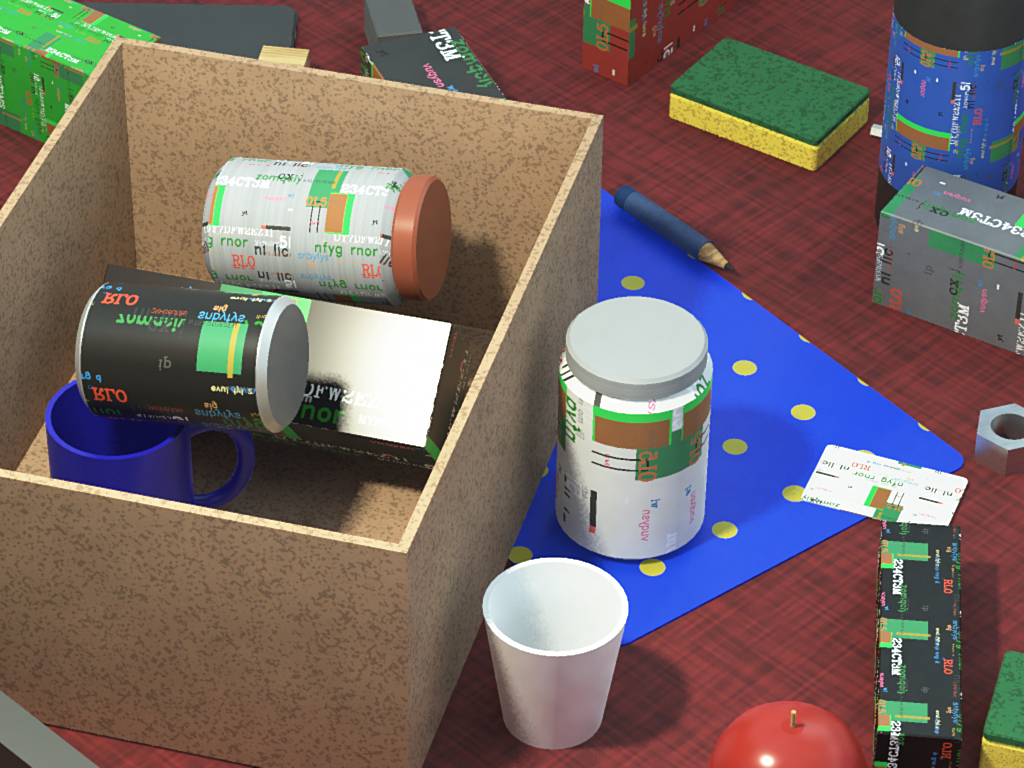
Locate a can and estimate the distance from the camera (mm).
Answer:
[192, 357], 1879 mm

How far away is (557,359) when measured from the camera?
2042mm

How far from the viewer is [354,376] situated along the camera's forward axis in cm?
200.0

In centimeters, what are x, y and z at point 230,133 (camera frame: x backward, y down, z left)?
(-212.4, -15.0, 16.9)

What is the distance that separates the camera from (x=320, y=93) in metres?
2.088

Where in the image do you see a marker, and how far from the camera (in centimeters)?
(669, 226), 223.2 centimeters

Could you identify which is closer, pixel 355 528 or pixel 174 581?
pixel 174 581

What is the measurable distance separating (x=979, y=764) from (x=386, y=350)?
40.8 cm

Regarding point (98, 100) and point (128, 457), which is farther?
point (98, 100)

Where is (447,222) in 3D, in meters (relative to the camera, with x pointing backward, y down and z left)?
(-2.043, -0.093, 0.037)

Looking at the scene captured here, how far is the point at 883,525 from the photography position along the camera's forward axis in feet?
6.462

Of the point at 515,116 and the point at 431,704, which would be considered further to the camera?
the point at 515,116

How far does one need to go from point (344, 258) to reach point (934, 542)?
367 millimetres

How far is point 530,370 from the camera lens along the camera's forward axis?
197.1cm

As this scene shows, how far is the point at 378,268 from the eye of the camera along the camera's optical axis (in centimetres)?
199.2

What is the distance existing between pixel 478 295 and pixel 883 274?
0.252 m

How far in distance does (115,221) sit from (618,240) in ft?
1.056

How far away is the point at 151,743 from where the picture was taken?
1.881 meters

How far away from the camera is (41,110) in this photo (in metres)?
2.306
